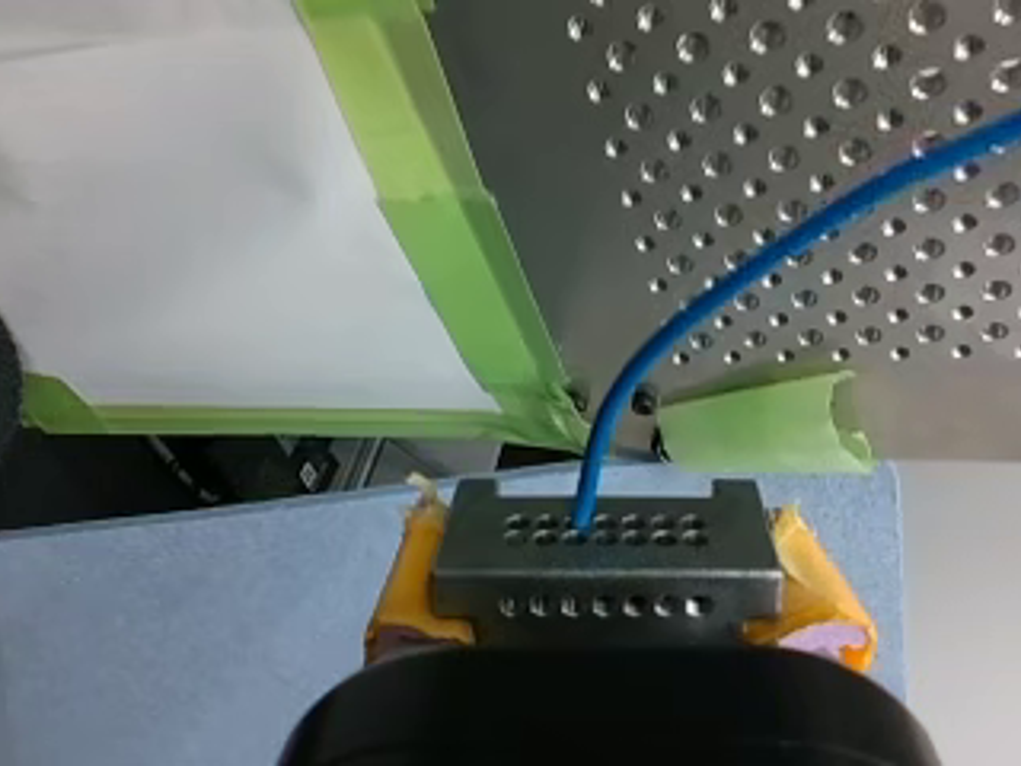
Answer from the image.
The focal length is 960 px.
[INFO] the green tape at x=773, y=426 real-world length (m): 0.08
